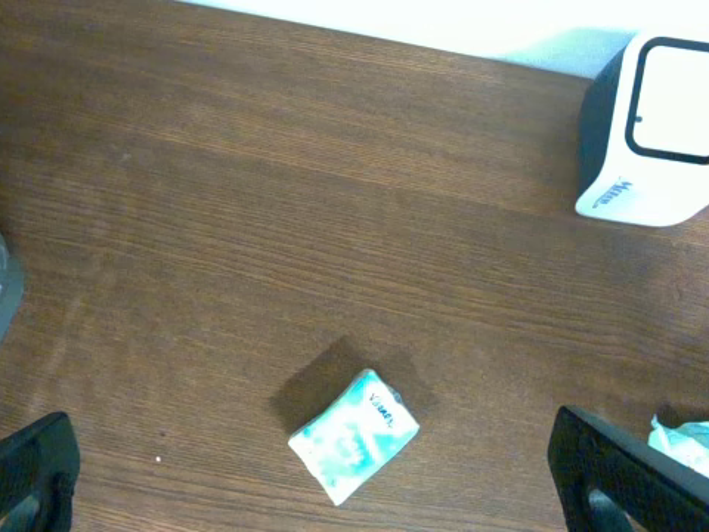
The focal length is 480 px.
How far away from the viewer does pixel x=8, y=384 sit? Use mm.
326 mm.
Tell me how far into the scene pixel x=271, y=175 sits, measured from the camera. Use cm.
40.0 cm.
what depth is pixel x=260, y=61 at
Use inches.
17.0 in.
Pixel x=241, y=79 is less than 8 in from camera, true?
No.
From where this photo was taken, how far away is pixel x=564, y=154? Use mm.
438 mm.
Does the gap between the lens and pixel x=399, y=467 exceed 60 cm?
No.
